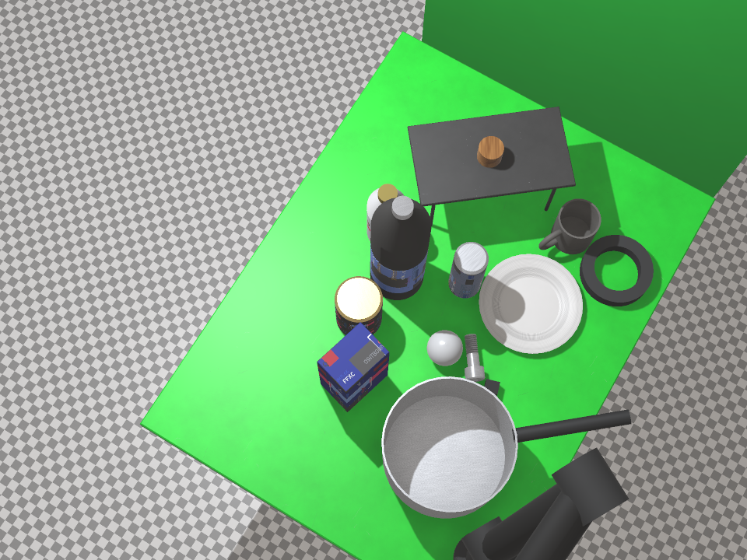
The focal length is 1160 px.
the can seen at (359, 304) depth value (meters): 1.8
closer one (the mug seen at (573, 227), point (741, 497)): mug seen at (573, 227)
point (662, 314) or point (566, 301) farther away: point (662, 314)
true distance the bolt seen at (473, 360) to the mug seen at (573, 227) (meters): 0.3
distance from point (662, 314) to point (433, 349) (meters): 1.0
